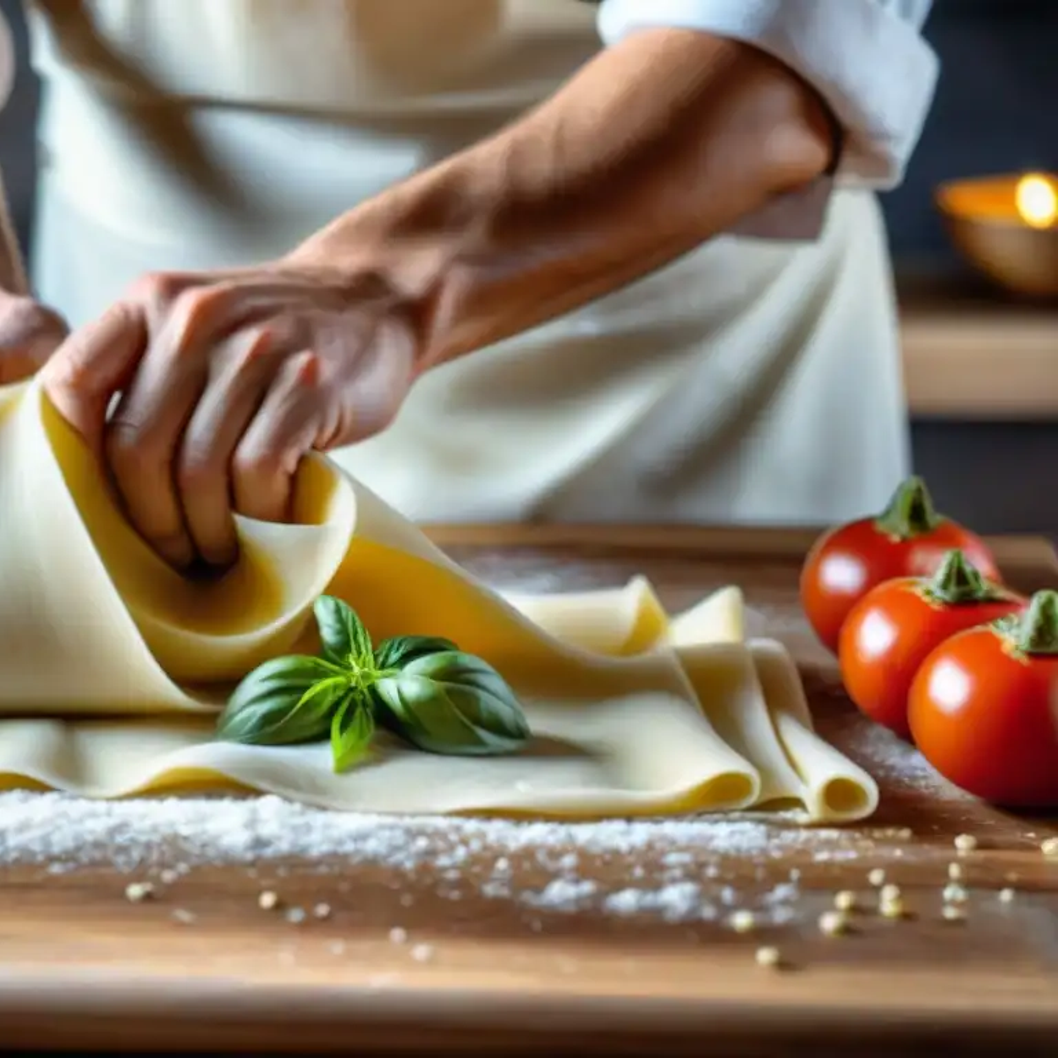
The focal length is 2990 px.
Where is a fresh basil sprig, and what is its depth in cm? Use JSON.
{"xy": [374, 695], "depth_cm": 87.5}
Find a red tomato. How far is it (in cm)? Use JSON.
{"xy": [882, 555], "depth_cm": 97.4}
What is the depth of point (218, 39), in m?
1.182
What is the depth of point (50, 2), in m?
1.213
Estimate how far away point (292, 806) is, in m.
0.834
